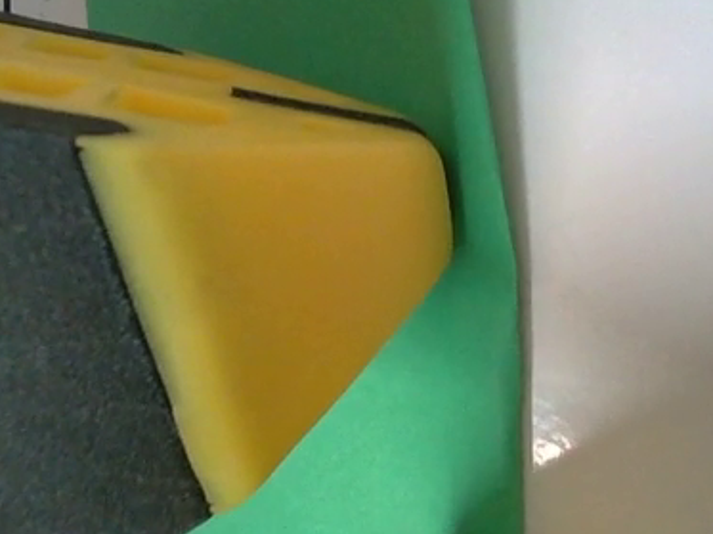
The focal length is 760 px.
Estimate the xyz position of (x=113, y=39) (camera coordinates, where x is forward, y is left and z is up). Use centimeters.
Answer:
(9.9, 3.0, 2.8)

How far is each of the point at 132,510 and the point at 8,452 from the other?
0.011 m

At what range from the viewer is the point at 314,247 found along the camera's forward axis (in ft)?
0.226

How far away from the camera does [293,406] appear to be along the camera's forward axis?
0.070 m

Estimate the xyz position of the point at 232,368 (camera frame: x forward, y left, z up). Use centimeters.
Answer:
(6.4, 1.0, -0.9)

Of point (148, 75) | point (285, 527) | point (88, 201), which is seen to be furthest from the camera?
point (285, 527)

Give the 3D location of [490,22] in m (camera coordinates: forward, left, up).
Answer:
(0.082, -0.015, 0.026)

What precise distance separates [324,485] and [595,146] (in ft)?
0.211

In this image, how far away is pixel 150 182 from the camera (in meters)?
0.057

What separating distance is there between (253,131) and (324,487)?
0.204ft

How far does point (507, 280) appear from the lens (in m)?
0.084

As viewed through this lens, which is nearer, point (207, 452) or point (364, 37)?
point (207, 452)

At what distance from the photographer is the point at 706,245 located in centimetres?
6.8

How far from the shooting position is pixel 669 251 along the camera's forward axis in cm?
7.0

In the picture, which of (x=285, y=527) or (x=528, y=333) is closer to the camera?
(x=528, y=333)

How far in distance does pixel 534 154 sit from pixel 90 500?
0.055m

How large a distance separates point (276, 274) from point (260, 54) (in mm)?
53

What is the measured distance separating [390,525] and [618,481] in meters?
0.036

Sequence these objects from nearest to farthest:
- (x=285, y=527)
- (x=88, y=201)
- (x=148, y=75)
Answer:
(x=88, y=201)
(x=148, y=75)
(x=285, y=527)

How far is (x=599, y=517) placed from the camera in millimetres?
79

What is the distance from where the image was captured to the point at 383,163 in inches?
2.95

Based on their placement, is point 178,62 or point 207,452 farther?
point 178,62

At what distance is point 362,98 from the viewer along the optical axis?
0.096 m
